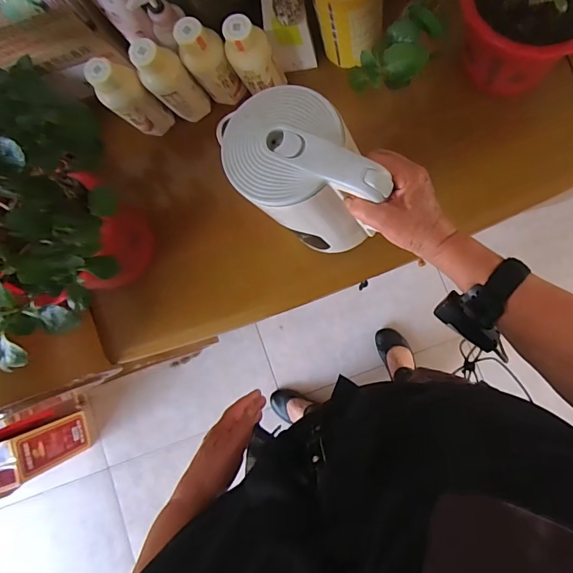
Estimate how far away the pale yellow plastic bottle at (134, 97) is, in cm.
61.9
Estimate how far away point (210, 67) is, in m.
0.584
